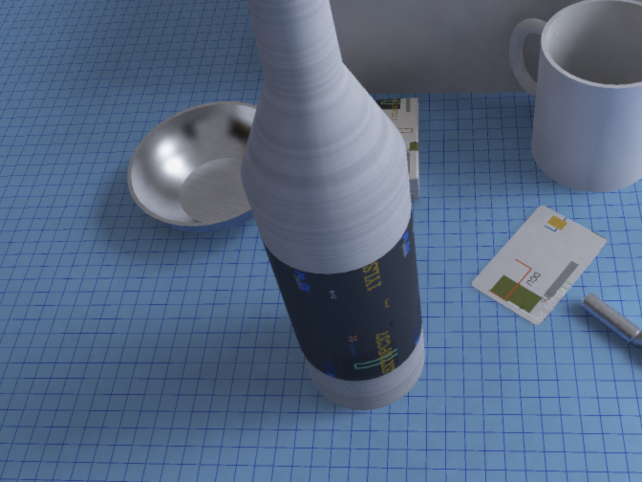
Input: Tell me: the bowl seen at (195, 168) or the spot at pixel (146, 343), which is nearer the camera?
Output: The spot at pixel (146, 343)
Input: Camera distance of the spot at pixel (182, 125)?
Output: 61.1cm
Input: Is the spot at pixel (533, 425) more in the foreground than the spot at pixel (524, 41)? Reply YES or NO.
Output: YES
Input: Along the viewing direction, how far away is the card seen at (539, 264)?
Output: 51.8cm
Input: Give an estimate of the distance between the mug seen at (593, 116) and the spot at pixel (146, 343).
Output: 33.2cm
